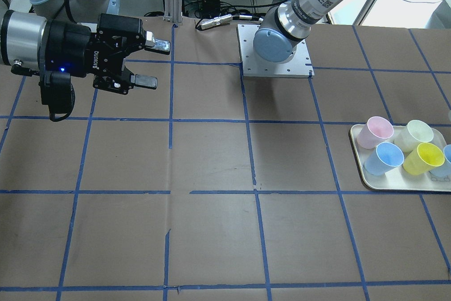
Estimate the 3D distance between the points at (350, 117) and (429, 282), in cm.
49.3
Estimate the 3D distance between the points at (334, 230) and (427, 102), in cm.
59.3
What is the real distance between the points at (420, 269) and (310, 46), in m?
0.790
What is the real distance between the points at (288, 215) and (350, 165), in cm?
25.7
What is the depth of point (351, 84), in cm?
108.2
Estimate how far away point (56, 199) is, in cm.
82.9
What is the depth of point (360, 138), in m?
0.933
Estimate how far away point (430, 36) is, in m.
1.225
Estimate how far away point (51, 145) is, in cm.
90.6
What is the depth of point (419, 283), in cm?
76.6
